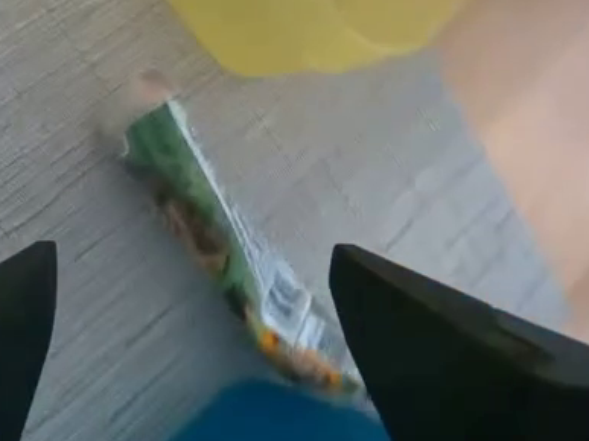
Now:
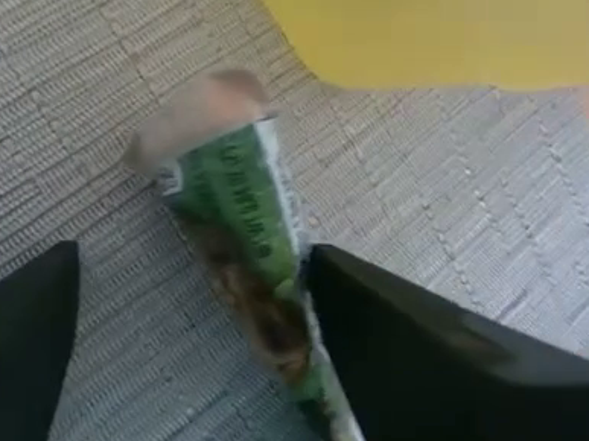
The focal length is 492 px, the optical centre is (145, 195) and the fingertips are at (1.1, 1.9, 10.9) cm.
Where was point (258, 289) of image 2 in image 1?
[186, 211]
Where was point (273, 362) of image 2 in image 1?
[203, 262]
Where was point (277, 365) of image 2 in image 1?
[206, 264]
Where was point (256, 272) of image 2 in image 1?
[186, 198]
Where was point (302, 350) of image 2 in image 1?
[224, 252]
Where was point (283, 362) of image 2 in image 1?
[210, 261]
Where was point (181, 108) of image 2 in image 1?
[126, 98]
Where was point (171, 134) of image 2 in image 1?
[120, 116]
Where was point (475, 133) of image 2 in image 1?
[359, 102]
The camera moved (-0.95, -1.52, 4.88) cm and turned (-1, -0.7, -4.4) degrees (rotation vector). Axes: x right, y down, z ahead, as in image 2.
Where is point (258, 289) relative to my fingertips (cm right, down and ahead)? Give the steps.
Match in image 1: (186, 211)
Lens distortion: small
With the camera's turn undone = (186, 211) rotated by (1, 0.7, 4.4) degrees = (191, 206)
Disparity in y = 206 − 289 = -83 px
Pixels from centre = 206 − 195 = 11 px
Depth = (focal length × move down − pixels from centre × move ahead) / disparity = (492 × (-1.52) − 11 × 4.88) / (-83) = (-747.84 − 53.68) / (-83) = -801.52 / (-83) = 9.7 cm
Right of the camera = (x − centre x) × depth / focal length = (258 − 145) × 9.7 / 492 = 2.2 cm
Down from the camera = (y − centre y) × depth / focal length = (289 − 195) × 9.7 / 492 = 1.9 cm
Offset = (right, down, depth) − fingertips = (2.2, 1.9, 9.7) − (1.1, 1.9, 10.9) = (1.1, 0.0, -1.2) cm
Between the fingers? yes
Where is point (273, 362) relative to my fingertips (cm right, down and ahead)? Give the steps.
Match in image 1: (203, 262)
Lens distortion: small
With the camera's turn undone = (203, 262) rotated by (1, 0.7, 4.4) degrees = (204, 258)
Disparity in y = 258 − 362 = -104 px
Pixels from centre = 258 − 195 = 63 px
Depth = (focal length × move down − pixels from centre × move ahead) / disparity = (492 × (-1.52) − 63 × 4.88) / (-104) = (-747.84 − 307.44) / (-104) = -1055.28 / (-104) = 10.1 cm
Right of the camera = (x − centre x) × depth / focal length = (273 − 145) × 10.1 / 492 = 2.6 cm
Down from the camera = (y − centre y) × depth / focal length = (362 − 195) × 10.1 / 492 = 3.4 cm
Offset = (right, down, depth) − fingertips = (2.6, 3.4, 10.1) − (1.1, 1.9, 10.9) = (1.5, 1.5, -0.8) cm
Between the fingers? maybe
